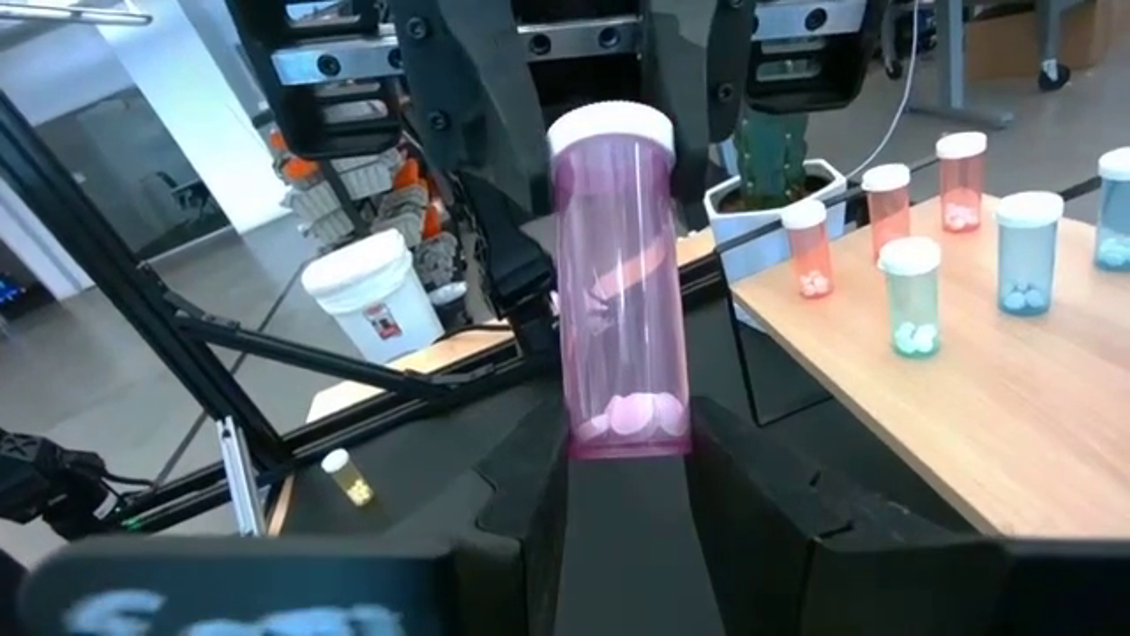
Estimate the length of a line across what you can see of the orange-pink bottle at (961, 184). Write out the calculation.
Actual span ~ 6.5 cm
Endpoints: (961, 133), (961, 232)
Span in the image = 232 - 133 = 99 px
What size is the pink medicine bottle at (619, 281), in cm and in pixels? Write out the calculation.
Actual span ~ 6.7 cm
Endpoints: (608, 103), (630, 456)
Span in the image = sqrt((630 - 608)**2 + (456 - 103)**2) = 354 px
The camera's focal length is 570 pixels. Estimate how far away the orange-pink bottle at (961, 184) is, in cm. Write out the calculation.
Depth = focal length * actual span / span in the image = 570 * 6.5 / 99 = 37.4 cm
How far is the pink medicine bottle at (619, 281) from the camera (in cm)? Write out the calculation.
Depth = focal length * actual span / span in the image = 570 * 6.7 / 354 = 10.8 cm
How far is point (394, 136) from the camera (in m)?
0.194
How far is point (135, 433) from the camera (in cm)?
294.8
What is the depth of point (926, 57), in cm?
342.2
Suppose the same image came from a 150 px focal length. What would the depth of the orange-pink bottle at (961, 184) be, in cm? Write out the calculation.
Depth = focal length * actual span / span in the image = 150 * 6.5 / 99 = 9.8 cm
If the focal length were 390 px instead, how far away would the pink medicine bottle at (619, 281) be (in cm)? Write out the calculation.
Depth = focal length * actual span / span in the image = 390 * 6.7 / 354 = 7.4 cm
